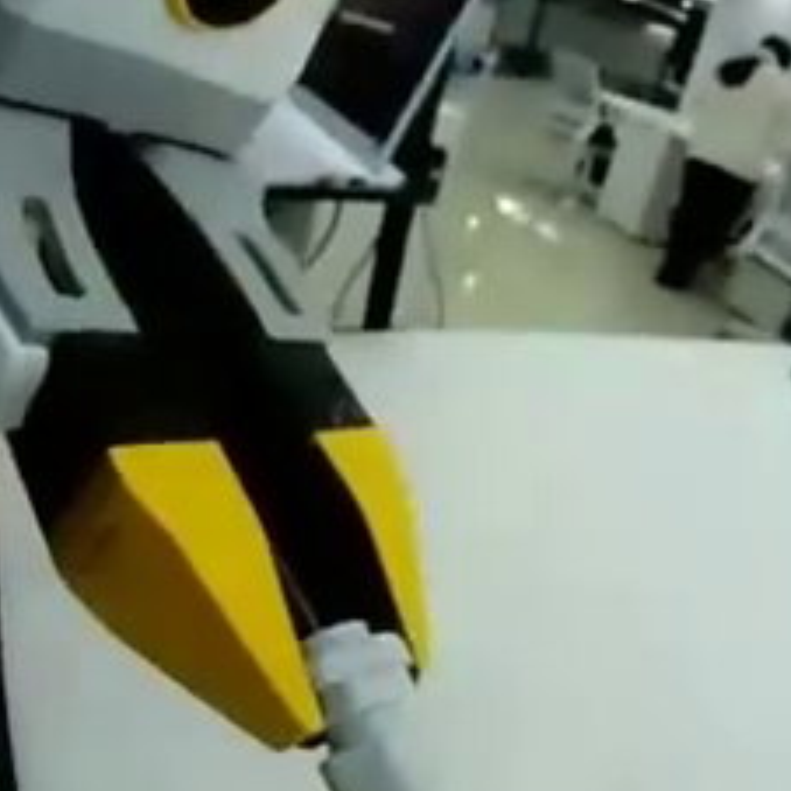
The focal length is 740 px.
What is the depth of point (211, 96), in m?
0.136
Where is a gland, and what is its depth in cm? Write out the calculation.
Location: (369, 722)
Opposite edges: (326, 737), (423, 722)
Span in the image = sqrt((423 - 326)**2 + (737 - 722)**2) = 98 px
Real span ~ 1.5 cm
Distance from the camera = focal length * real span / span in the image = 740 * 1.5 / 98 = 11.3 cm
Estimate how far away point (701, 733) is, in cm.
39.1
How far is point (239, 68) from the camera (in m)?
0.133
